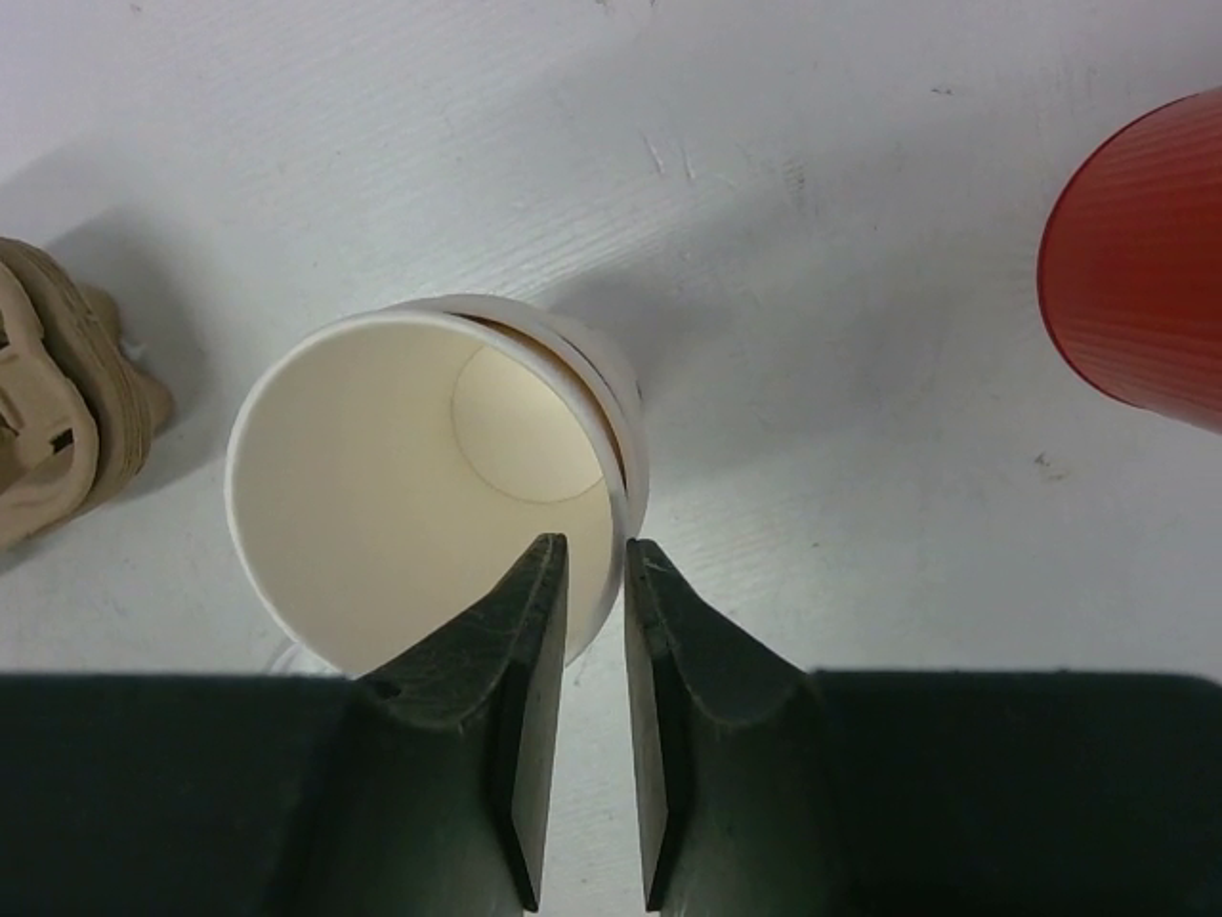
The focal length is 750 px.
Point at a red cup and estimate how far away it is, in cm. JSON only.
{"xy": [1144, 268], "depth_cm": 19.6}
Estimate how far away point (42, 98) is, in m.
0.29
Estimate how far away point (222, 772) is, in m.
0.03
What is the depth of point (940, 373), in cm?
27.4
